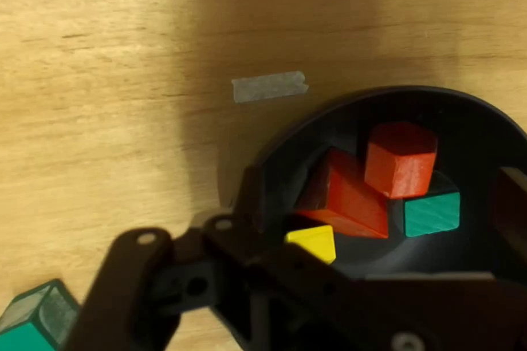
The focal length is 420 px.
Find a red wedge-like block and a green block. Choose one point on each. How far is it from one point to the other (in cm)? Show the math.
Red wedge-like block: at (352, 198), depth ~ 22.4 cm
Green block: at (431, 214), depth ~ 23.3 cm
Difference across the image ~ 4.6 cm
Depth difference = 23.3 - 22.4 = 0.9 cm
Total distance = sqrt(difference across the image**2 + depth difference**2) = sqrt(4.6**2 + 0.9**2) = 4.7 cm
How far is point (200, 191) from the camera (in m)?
0.24
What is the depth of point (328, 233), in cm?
23.3
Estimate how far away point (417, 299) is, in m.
0.09
